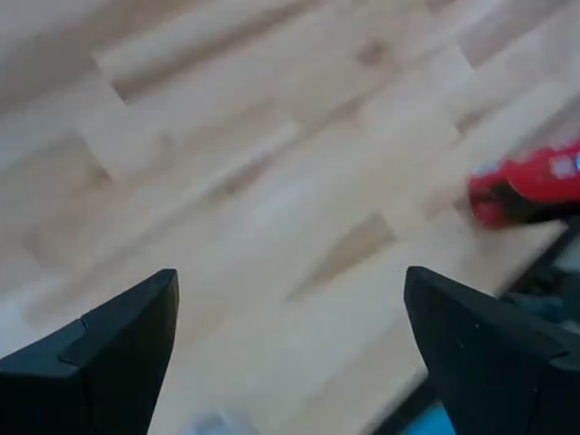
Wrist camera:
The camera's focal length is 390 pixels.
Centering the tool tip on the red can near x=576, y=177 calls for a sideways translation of 21.4 centimeters to the right.
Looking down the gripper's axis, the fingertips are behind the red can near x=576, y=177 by 16.9 centimeters.
